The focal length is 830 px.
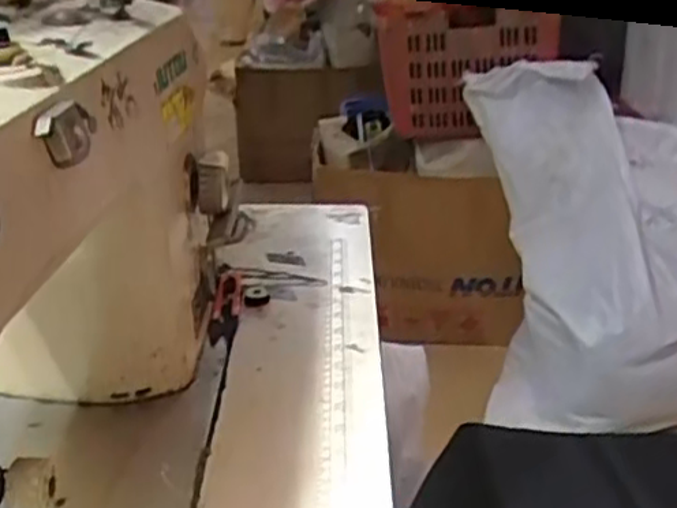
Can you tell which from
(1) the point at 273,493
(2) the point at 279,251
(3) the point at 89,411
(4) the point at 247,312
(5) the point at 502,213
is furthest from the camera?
(5) the point at 502,213

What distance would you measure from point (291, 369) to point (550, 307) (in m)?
0.970

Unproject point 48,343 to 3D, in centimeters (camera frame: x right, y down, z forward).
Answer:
(-17.6, 5.4, 50.7)

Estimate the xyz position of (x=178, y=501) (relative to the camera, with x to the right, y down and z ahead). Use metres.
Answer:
(-0.092, 0.142, 0.476)

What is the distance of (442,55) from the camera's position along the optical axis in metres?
1.504

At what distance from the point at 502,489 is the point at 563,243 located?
2.311 ft

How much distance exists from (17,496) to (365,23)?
7.036 ft

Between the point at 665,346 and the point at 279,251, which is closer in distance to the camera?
the point at 279,251

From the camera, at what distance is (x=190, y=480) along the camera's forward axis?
19.36 inches

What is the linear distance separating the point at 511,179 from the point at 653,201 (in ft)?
0.871

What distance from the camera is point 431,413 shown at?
1622 millimetres

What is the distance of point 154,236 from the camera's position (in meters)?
0.510

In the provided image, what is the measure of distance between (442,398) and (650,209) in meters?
0.543

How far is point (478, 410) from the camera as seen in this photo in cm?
169.9

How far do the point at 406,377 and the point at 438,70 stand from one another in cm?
64.0

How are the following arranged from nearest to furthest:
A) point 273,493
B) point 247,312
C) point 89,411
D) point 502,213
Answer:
point 273,493 < point 89,411 < point 247,312 < point 502,213

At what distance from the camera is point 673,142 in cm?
155.0

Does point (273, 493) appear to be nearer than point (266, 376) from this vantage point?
Yes

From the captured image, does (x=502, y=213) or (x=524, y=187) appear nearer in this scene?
(x=524, y=187)

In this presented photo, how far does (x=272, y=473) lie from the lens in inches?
19.46

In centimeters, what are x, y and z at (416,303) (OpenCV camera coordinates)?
(16.3, 10.3, 171.2)

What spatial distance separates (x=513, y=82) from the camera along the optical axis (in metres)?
1.527

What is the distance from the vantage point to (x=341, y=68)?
2204mm
